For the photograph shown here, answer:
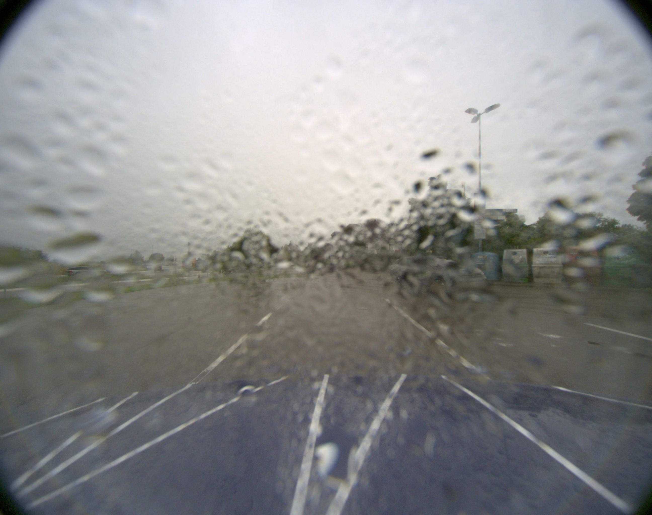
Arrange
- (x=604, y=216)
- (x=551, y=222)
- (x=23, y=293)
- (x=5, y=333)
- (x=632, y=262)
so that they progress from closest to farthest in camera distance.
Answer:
(x=5, y=333)
(x=632, y=262)
(x=23, y=293)
(x=551, y=222)
(x=604, y=216)

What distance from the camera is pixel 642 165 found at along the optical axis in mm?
11429

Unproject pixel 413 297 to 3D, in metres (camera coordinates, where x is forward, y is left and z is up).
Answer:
(9.46, -3.57, -1.56)

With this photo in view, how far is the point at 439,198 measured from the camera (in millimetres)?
16565

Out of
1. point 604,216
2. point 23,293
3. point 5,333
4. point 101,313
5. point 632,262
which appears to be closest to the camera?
point 5,333

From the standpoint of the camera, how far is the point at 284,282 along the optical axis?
54.3 feet

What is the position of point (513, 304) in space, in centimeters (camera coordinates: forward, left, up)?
(1132, -922, -221)

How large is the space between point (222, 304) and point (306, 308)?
11.1 ft

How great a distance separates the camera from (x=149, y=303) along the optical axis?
9056mm

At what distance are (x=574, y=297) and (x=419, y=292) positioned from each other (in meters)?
5.45

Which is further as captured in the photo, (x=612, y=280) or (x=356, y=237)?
(x=356, y=237)

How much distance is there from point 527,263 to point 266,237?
21.4 meters

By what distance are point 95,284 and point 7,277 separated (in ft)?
30.4

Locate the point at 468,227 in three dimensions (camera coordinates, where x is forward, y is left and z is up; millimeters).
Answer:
(16354, -10099, 2303)

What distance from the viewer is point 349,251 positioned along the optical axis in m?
45.8

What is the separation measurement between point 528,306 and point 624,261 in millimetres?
3571

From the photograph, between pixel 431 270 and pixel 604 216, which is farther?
pixel 604 216

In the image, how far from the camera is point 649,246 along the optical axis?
28.1 feet

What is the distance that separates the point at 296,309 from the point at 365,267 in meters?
34.7

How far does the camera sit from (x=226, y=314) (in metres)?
7.20

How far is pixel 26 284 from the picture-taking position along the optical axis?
22970 millimetres

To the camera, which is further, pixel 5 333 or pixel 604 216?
pixel 604 216

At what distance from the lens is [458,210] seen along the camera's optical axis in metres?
16.3
